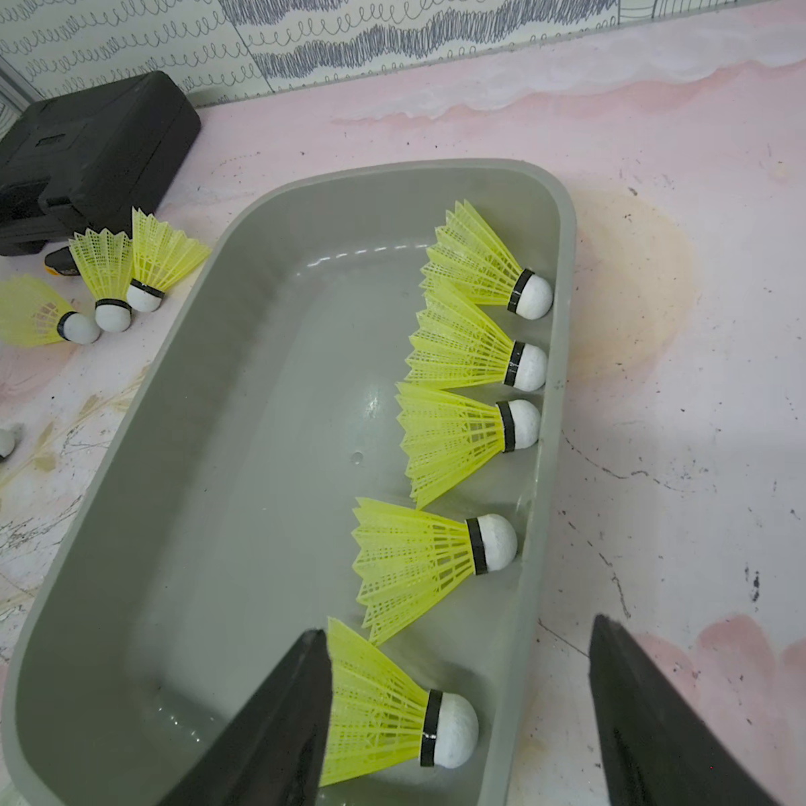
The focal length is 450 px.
The separation between the fingertips and the grey storage box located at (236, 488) measures 25.7 cm.
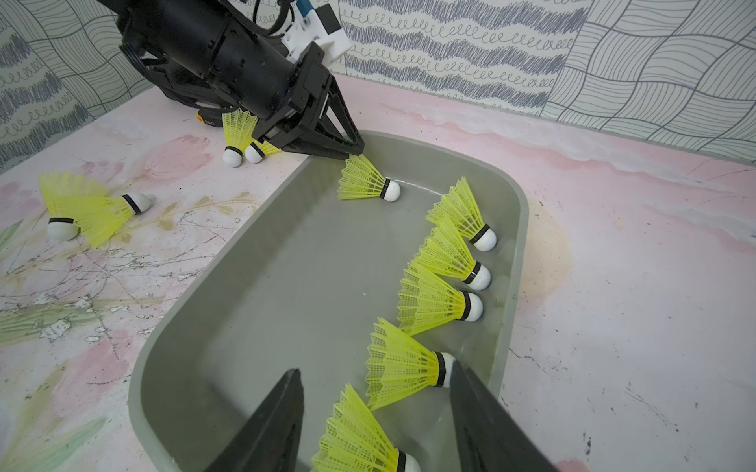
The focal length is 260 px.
The separation between the fingertips and the box located at (315, 268) measures 22.4 cm.
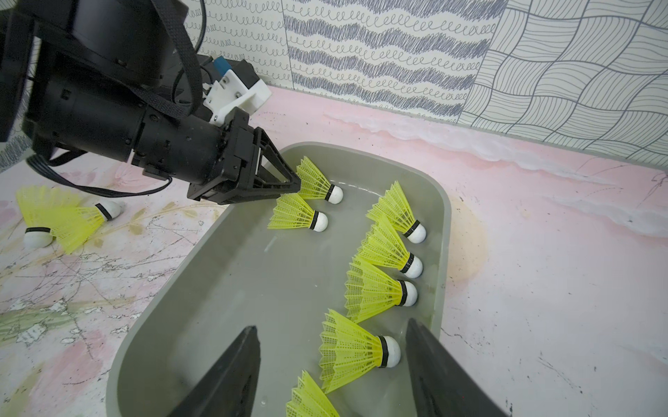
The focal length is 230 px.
The separation between the fingertips and the storage box located at (445, 231) measures 21.5 cm.
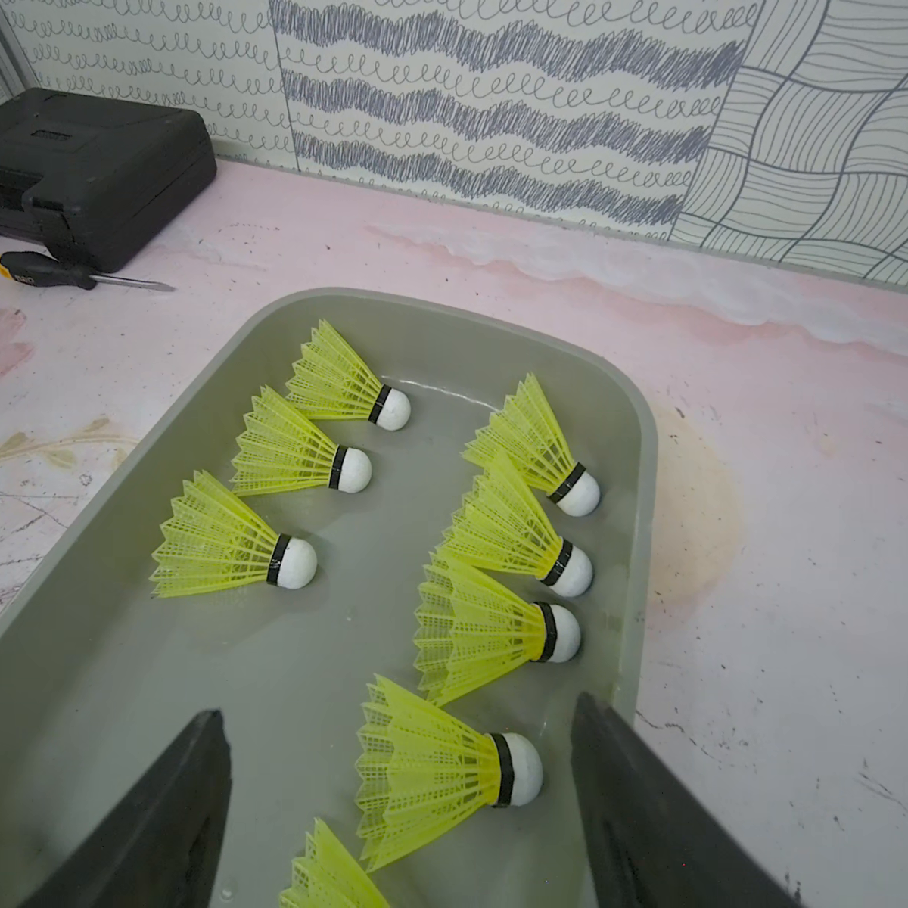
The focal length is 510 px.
The separation between the fingertips and the box located at (118, 707) measures 22.6 cm.
